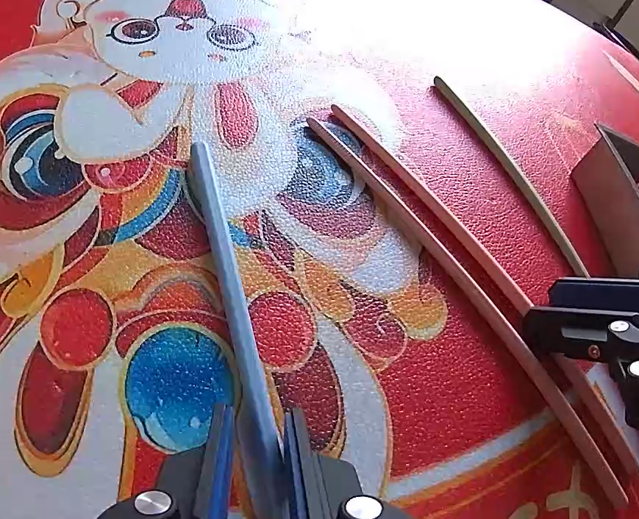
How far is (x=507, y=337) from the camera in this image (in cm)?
16.8

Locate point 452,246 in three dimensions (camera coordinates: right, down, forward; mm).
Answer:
(56, -6, 186)

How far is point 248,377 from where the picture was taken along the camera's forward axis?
131 millimetres

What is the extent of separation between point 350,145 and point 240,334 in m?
0.106

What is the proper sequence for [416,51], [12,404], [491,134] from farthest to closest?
[416,51]
[491,134]
[12,404]

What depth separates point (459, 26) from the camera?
332 millimetres

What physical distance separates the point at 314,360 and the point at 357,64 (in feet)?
0.584

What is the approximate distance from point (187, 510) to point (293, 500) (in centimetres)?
2.2

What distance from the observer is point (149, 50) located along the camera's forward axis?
202mm

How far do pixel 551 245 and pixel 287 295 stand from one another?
147 millimetres

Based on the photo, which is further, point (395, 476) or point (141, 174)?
point (141, 174)

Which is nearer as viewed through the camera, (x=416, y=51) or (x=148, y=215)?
(x=148, y=215)

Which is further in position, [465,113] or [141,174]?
[465,113]

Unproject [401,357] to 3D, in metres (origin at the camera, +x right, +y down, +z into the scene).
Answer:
(0.029, 0.033, 0.152)

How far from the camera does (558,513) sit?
13.8cm

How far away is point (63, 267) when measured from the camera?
13.1 cm

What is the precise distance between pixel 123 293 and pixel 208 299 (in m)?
0.028

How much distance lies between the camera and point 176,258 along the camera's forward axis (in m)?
0.146

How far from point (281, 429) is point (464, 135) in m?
0.187

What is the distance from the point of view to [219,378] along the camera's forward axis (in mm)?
129

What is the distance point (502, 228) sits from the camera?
0.205m

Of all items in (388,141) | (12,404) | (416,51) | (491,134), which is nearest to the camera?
(12,404)

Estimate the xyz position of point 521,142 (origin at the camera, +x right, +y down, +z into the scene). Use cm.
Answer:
(12.7, -7.4, 25.7)
